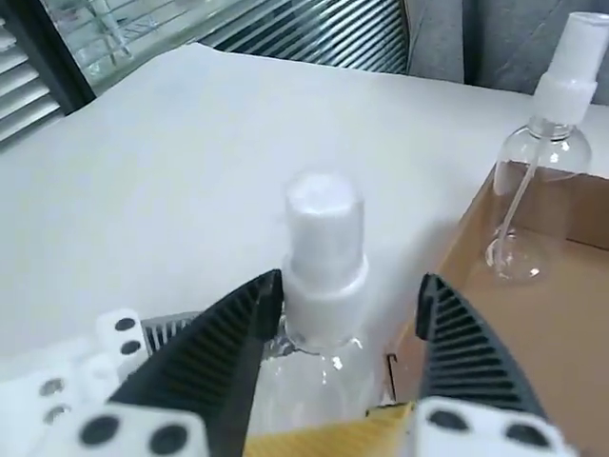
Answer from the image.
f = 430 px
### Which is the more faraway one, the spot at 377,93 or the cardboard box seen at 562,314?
The spot at 377,93 is deeper.

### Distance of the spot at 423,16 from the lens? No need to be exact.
About 47 centimetres.

